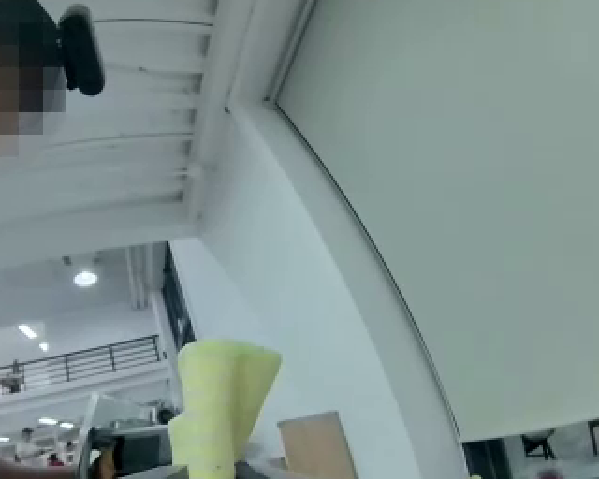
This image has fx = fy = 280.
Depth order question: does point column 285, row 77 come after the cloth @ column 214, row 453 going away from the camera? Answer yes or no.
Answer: yes
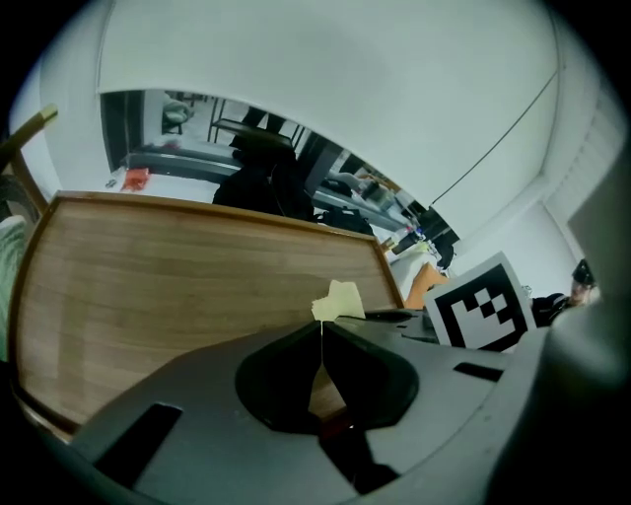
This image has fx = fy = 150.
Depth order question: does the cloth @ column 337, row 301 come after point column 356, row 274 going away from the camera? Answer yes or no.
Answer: no
